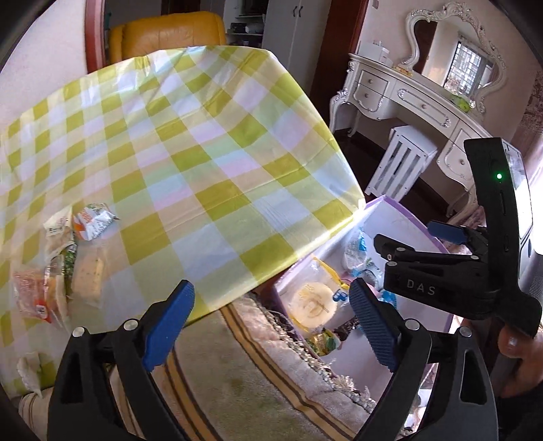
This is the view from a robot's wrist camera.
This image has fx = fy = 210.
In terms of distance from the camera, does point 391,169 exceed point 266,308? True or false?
True.
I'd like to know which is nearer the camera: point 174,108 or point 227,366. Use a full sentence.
Between point 174,108 and point 227,366, the lens is nearest to point 227,366.
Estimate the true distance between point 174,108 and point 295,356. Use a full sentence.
From point 174,108 to point 295,356 it is 0.494m.
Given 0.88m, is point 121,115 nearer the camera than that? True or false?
True.
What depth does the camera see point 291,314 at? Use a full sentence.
Along the camera's viewing axis, point 291,314 is 0.300m out.
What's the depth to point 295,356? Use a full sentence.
The distance between the lens and point 295,356 is 0.152m.
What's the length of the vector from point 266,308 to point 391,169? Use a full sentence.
The direct distance between point 266,308 and point 391,169 works out to 1.156m.
